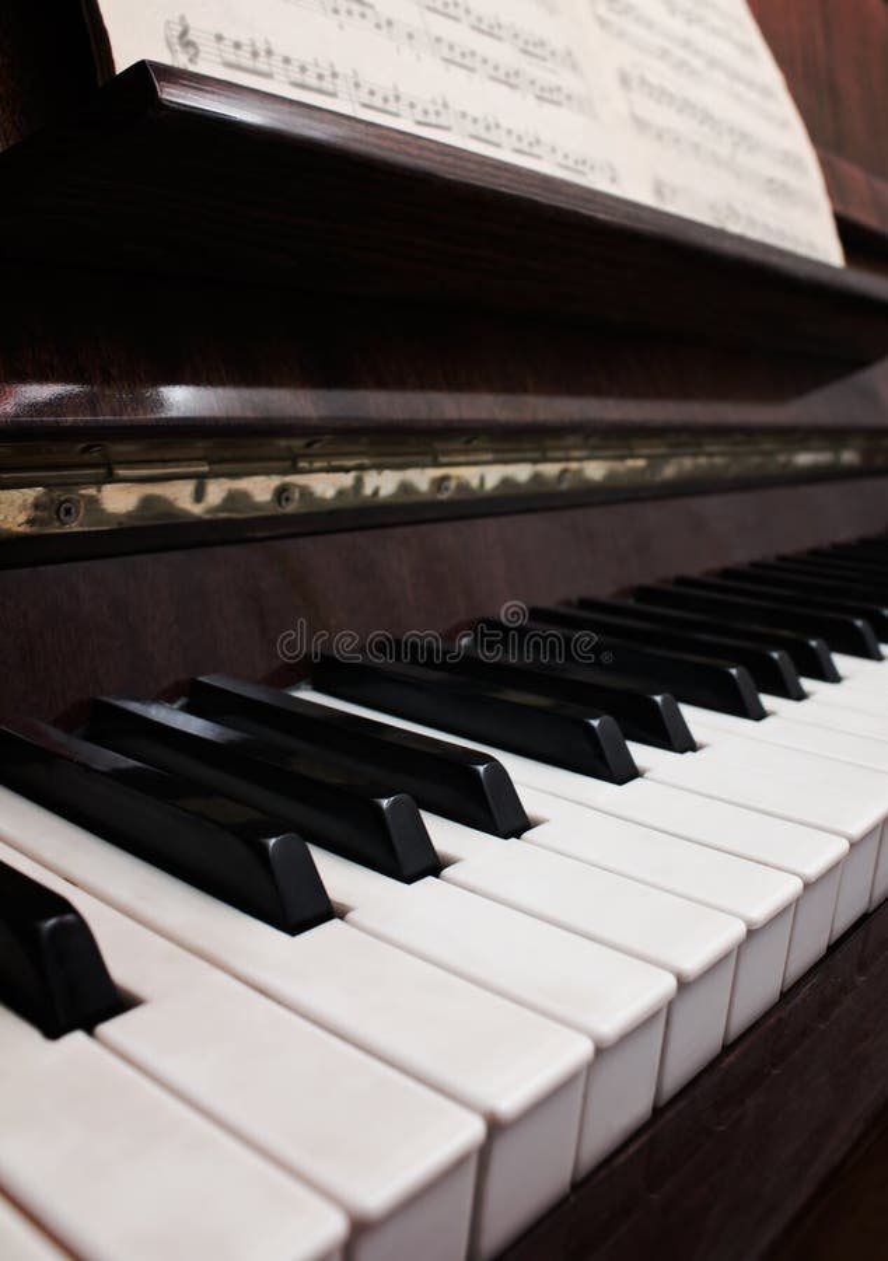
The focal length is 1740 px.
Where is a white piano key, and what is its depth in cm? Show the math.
Pixel: (691, 825)
Edge pixels: (300, 687), (838, 889)
Size in pixels = sqrt((838 - 300)^2 + (889 - 687)^2) = 575 px
True size: about 12.8 cm
Distance from the camera = focal length * true size / size in pixels = 1740 * 12.8 / 575 = 38.7 cm
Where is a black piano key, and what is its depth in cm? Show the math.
Pixel: (275, 785)
Edge pixels: (93, 706), (437, 858)
Size in pixels = sqrt((437 - 93)^2 + (858 - 706)^2) = 376 px
True size: about 8.2 cm
Distance from the camera = focal length * true size / size in pixels = 1740 * 8.2 / 376 = 37.9 cm
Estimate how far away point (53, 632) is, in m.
0.42
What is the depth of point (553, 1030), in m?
0.31
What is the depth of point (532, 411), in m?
0.55
